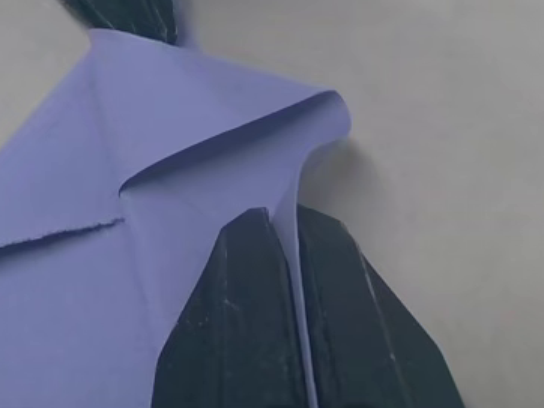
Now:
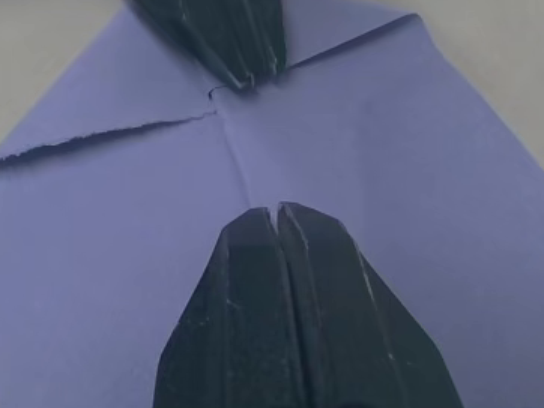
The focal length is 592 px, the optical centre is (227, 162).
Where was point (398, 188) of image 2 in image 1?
hidden
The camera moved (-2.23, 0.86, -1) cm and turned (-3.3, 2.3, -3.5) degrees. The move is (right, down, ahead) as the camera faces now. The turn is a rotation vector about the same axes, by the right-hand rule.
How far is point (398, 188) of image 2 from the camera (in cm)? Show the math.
In image 1: hidden, so can't triangulate
Depth by eye ≈ 10.6 cm
